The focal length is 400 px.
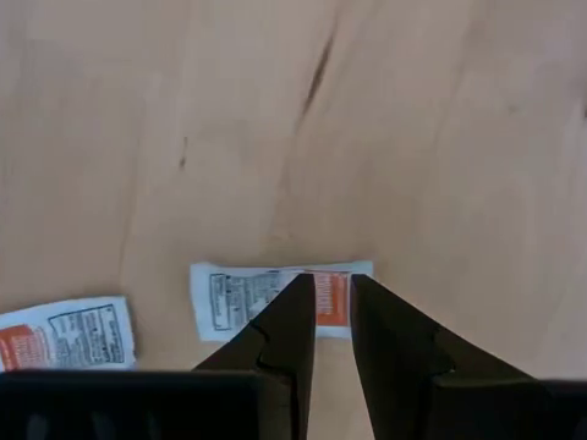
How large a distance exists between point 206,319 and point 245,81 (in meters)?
0.08

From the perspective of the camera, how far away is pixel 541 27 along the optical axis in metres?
0.12

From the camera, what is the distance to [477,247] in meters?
0.13

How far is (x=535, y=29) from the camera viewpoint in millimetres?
125

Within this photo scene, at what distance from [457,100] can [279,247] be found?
74mm

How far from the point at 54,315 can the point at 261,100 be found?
0.337 ft

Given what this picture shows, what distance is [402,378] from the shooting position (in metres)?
0.06

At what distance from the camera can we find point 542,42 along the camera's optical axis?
4.92 inches

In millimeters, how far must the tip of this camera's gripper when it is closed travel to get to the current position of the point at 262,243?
32

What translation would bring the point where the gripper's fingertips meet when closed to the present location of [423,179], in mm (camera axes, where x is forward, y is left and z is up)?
(17, -34, 33)

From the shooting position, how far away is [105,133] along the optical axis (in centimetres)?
12.8

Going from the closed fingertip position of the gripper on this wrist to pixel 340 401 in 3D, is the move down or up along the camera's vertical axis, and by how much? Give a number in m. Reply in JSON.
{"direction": "down", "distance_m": 0.040}

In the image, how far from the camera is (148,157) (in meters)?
0.13

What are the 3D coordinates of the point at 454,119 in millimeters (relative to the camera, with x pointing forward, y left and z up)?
(126, -50, 32)

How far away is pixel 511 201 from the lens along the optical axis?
12.7cm

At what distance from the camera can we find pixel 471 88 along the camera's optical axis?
0.13 metres

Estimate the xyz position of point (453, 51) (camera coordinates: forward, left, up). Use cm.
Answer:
(12.5, -5.0, 5.3)

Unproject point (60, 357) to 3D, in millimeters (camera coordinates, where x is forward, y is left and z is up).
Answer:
(138, 84, -49)

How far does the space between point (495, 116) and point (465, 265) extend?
1.89 inches

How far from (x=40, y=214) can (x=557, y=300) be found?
0.18m

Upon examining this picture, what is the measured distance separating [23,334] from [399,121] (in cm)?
14.9

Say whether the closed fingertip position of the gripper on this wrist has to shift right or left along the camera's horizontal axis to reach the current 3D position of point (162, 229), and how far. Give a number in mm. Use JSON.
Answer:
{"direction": "left", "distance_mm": 51}
